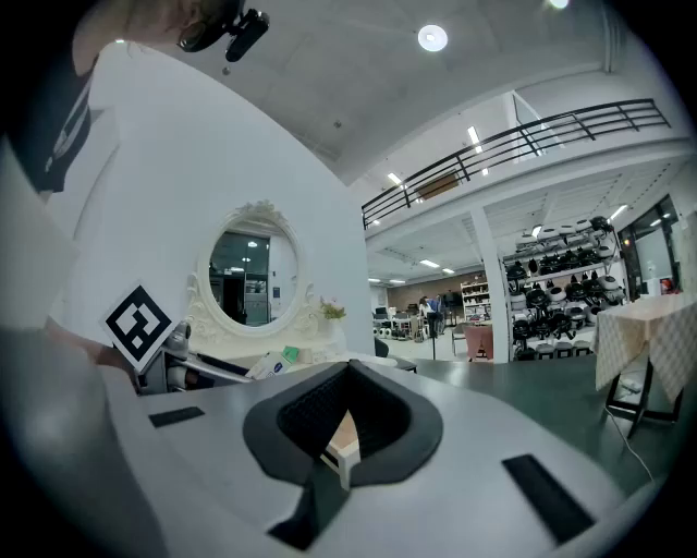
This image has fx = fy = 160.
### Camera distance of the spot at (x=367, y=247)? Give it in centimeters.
378.6 centimeters

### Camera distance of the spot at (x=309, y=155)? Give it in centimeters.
116.0 centimeters

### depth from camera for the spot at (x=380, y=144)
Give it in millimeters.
3335 millimeters

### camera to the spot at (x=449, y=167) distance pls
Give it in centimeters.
247.8 centimeters

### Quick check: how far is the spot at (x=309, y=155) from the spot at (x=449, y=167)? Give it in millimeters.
2801 millimeters

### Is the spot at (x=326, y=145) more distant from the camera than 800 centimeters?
No

